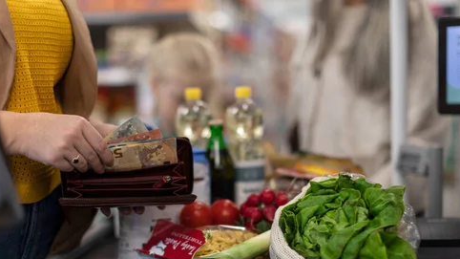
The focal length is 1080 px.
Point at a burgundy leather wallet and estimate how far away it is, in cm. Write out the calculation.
Location: (134, 184)
Edge pixels: (60, 198), (193, 176)
Size in pixels = √((193 − 60)² + (198 − 176)²) = 135 px
Physical size ≈ 20.0 cm
Distance from the camera = focal length × physical size / size in pixels = 1080 × 20.0 / 135 = 160.0 cm
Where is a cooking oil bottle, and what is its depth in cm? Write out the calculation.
Location: (246, 144)
Edge pixels: (241, 86), (246, 199)
Size in pixels = √((246 − 241)² + (199 − 86)²) = 113 px
Physical size ≈ 23.0 cm
Distance from the camera = focal length × physical size / size in pixels = 1080 × 23.0 / 113 = 219.8 cm
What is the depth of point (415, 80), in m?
2.959
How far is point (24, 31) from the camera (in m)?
1.646
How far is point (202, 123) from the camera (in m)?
2.267
